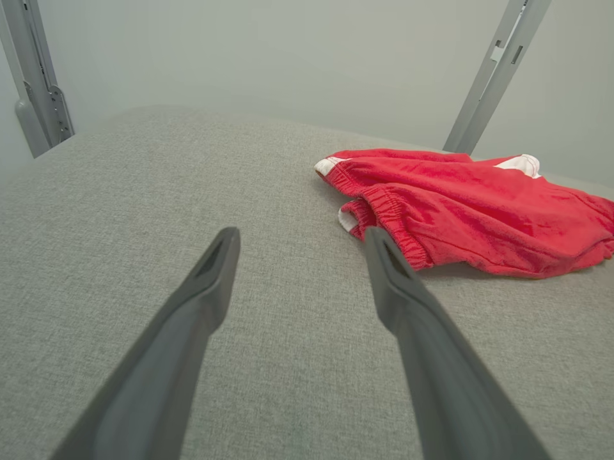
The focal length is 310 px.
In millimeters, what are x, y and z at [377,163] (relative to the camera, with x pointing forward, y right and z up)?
(264, 60, 56)

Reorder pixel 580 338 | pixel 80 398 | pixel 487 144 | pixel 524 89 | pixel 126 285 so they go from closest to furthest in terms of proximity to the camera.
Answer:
pixel 80 398, pixel 126 285, pixel 580 338, pixel 524 89, pixel 487 144

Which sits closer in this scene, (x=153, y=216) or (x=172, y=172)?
(x=153, y=216)

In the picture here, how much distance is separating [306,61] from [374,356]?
64.4cm

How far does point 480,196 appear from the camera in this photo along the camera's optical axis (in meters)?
0.25

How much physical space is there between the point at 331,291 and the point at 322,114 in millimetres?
601

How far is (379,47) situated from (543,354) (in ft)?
2.05

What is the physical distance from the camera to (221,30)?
0.63 meters

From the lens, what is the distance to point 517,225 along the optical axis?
246mm

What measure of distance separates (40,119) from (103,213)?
2.215 feet

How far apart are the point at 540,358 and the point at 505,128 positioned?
680mm

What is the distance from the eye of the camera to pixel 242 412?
0.16 metres

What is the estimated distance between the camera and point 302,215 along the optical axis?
266 mm

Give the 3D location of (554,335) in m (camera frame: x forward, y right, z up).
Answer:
(0.217, 0.169, -0.072)

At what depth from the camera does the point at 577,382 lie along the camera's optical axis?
0.20 m

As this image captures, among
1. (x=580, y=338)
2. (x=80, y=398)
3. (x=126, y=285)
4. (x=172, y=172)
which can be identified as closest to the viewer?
(x=80, y=398)

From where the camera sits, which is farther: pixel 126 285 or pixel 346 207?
pixel 346 207

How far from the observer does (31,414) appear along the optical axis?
0.453ft

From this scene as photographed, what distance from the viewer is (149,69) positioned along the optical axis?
685mm

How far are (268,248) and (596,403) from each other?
0.23 m

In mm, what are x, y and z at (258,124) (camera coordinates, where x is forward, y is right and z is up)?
(411, -65, 142)

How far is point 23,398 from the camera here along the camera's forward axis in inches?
5.58

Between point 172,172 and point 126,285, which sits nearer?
point 126,285
